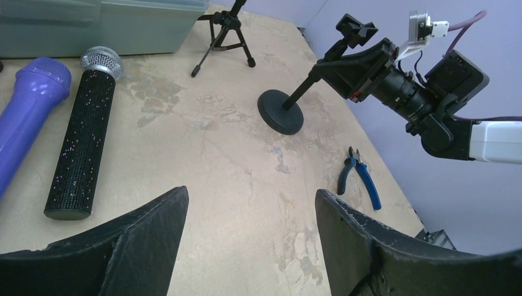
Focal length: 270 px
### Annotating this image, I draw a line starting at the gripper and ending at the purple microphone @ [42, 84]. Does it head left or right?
left

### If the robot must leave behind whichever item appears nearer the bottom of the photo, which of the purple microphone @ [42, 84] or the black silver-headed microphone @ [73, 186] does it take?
the purple microphone

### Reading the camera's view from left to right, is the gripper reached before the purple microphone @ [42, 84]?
no

